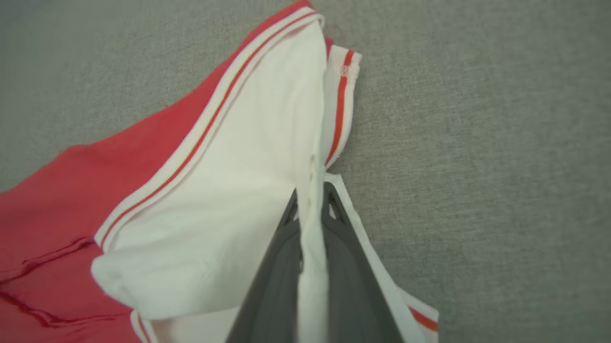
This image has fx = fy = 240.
viewer distance to the spot at pixel (75, 24) - 22.7 cm
depth gap the spot at pixel (145, 57) vs the spot at pixel (390, 97) - 5.2 cm
depth of the spot at pixel (535, 43) - 11.3 cm
the spot at pixel (44, 216) observed depth - 14.3 cm
the spot at pixel (360, 207) camera distance - 11.3 cm
the spot at pixel (428, 209) depth (from camera) - 10.7 cm
